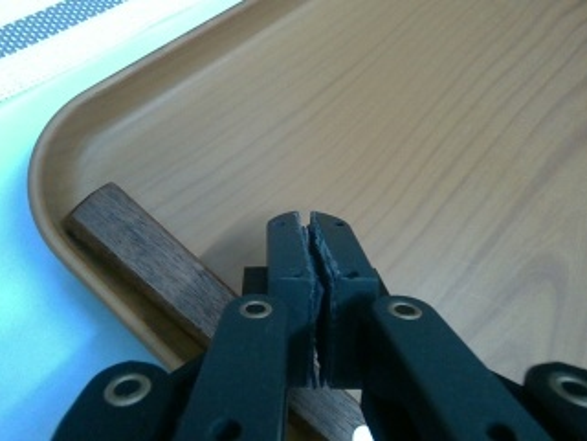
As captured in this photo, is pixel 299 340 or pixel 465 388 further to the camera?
pixel 299 340

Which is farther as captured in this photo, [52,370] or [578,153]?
[578,153]

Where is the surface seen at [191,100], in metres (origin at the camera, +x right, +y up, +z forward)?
(-0.034, 0.040, 0.129)

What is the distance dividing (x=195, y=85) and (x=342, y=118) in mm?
53

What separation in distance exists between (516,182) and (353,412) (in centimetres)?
11.8

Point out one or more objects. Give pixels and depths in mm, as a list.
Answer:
- dark wooden handle (147,258): 94 mm

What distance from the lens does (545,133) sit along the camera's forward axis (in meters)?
0.176

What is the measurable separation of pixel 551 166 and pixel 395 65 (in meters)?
0.076

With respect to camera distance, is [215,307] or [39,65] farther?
[39,65]

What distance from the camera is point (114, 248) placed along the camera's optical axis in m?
0.093

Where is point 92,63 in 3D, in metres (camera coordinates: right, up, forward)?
(-0.067, 0.052, 0.127)

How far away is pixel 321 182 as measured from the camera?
0.433 ft

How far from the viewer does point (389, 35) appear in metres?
0.173

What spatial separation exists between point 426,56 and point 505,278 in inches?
3.86

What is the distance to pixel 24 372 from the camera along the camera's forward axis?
8.9cm

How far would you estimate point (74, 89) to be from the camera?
122 mm

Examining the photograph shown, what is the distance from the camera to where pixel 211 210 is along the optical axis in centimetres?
11.6

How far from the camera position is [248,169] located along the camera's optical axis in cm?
12.5
